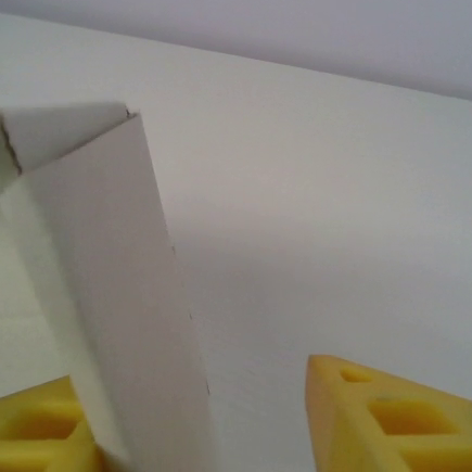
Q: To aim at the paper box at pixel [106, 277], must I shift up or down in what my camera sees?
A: up
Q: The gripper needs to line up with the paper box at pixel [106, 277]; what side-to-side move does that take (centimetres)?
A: left: 2
